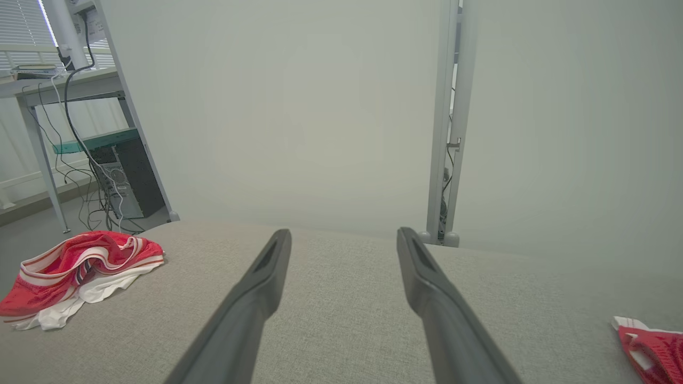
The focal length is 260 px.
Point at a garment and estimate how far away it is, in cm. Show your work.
Location: (72, 276)
Opposite edges: (57, 245), (92, 302)
Size in the image = sqrt((92 - 57)^2 + (302 - 245)^2) = 67 px
True size: about 10.2 cm
Depth = focal length * true size / size in the image = 260 * 10.2 / 67 = 39.6 cm
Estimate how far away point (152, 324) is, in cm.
33.1
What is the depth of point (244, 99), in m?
0.757
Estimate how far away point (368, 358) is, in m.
0.268
